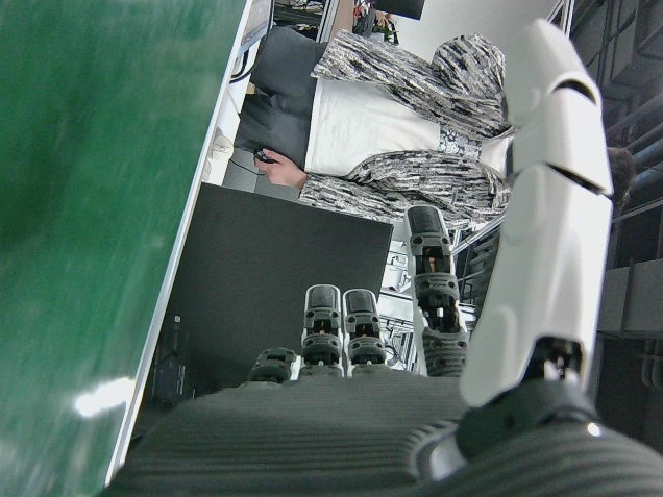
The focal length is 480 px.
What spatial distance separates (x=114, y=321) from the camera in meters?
0.212

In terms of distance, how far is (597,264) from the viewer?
0.267ft

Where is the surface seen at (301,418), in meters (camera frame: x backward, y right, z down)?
(-0.095, -0.006, 0.033)

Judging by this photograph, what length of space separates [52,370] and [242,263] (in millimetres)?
417

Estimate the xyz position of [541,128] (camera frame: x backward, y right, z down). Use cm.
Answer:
(-8.8, 3.8, -2.2)

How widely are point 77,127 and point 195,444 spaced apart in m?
0.118

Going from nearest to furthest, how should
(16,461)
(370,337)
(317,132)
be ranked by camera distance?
(16,461), (370,337), (317,132)

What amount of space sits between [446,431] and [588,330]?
0.100 feet

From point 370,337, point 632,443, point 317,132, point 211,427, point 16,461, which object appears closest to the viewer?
point 632,443

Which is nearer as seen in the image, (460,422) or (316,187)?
(460,422)

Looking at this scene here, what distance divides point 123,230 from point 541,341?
17.6cm

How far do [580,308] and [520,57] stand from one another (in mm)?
55

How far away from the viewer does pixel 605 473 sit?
0.225ft

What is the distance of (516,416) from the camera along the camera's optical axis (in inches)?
3.00

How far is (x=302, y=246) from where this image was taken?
0.569 metres

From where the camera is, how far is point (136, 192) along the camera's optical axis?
8.16 inches

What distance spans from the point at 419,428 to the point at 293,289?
494 mm

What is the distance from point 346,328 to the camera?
243 mm

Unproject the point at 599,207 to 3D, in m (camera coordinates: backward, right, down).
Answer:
(-0.082, 0.046, -0.007)

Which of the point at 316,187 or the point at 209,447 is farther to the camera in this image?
the point at 316,187

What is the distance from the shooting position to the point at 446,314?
191mm

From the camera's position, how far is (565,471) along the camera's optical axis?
0.068 meters

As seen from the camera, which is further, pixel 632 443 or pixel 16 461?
pixel 16 461
